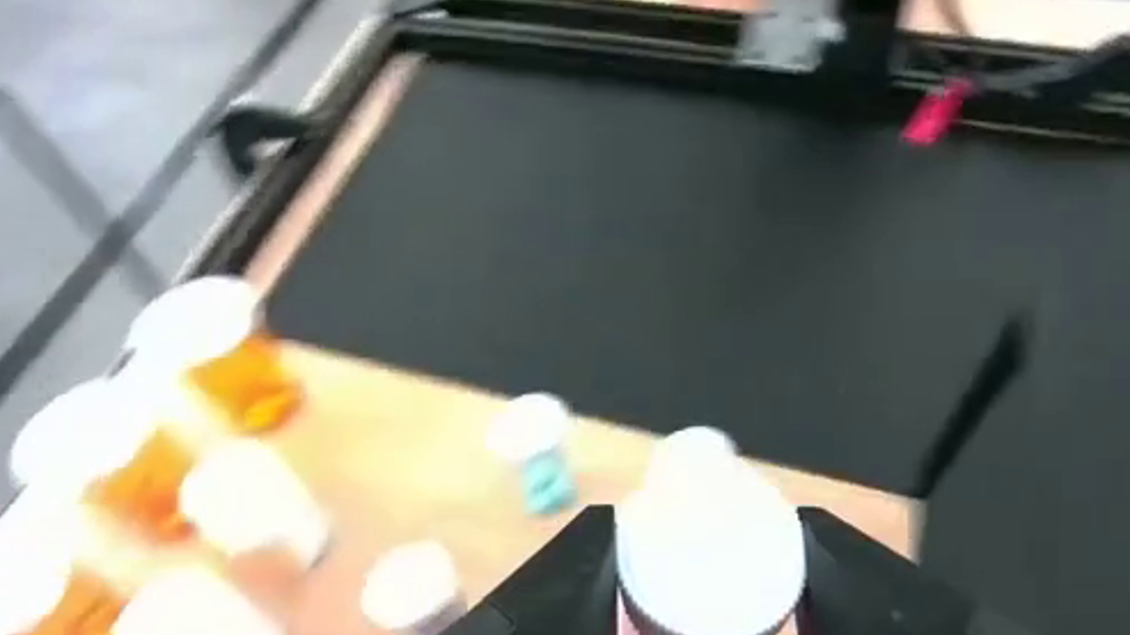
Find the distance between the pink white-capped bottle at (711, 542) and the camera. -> 8.8 centimetres.
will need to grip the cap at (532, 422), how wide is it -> 2.2 centimetres.
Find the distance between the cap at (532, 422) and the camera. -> 28.2 centimetres.
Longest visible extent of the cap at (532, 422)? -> 3.2 centimetres.
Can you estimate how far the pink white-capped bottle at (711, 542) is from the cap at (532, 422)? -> 20.1 centimetres.
